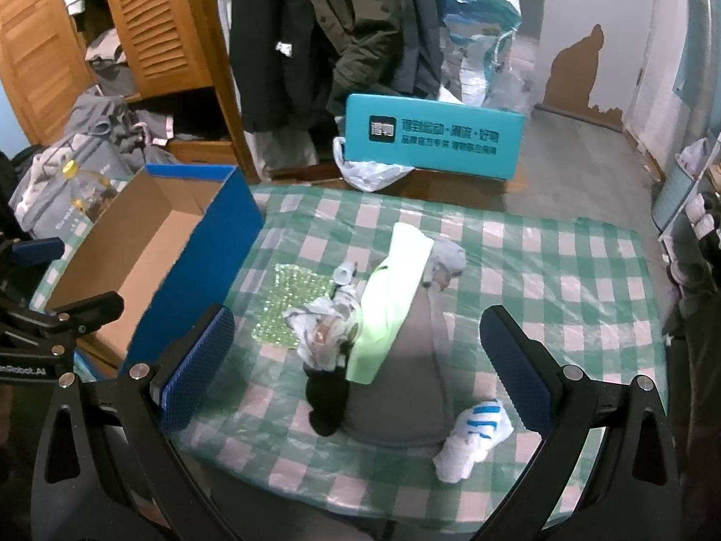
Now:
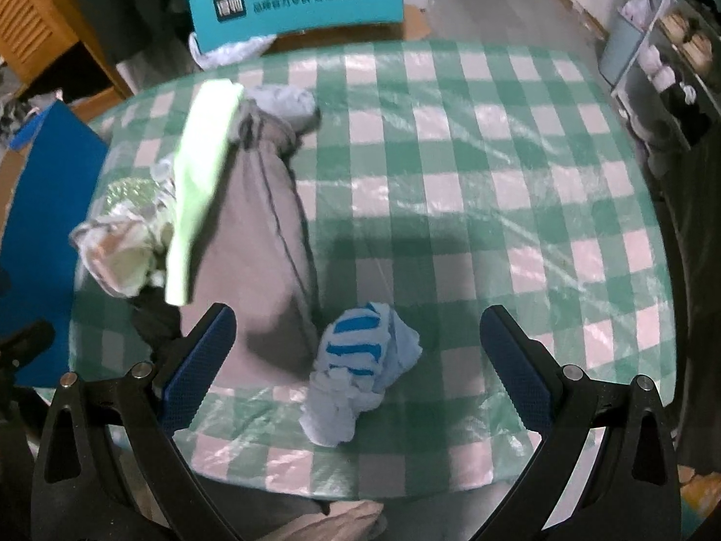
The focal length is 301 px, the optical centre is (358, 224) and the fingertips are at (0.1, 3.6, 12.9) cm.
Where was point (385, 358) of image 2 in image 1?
[497, 431]
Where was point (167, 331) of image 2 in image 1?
[332, 396]
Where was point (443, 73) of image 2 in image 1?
[546, 247]
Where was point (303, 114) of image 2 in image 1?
[461, 267]
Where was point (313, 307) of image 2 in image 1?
[451, 398]
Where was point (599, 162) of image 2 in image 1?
[632, 321]
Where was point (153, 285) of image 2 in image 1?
[338, 365]
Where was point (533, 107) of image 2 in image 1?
[598, 279]
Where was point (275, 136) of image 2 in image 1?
[441, 280]
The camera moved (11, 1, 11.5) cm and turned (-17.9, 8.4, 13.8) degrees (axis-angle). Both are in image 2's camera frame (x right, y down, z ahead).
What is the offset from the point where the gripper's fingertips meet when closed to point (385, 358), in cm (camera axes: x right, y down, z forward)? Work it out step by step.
Match in image 1: (497, 431)
Lens distortion: too large to triangulate
Estimated depth ≈ 14.9 cm
Right of the camera ≈ 1.5 cm
Down from the camera ≈ 7.1 cm
From the fingertips = (right, down, depth) − fingertips = (1.5, 7.1, 14.9) − (0.1, 3.6, 12.9) = (1.4, 3.5, 2.0) cm
Between the fingers? no
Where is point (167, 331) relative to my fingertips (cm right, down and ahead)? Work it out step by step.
Match in image 1: (332, 396)
Lens distortion: too large to triangulate
Estimated depth ≈ 17.8 cm
Right of the camera ≈ -13.9 cm
Down from the camera ≈ 7.8 cm
From the fingertips = (right, down, depth) − fingertips = (-13.9, 7.8, 17.8) − (0.1, 3.6, 12.9) = (-14.0, 4.2, 4.9) cm
Between the fingers? no
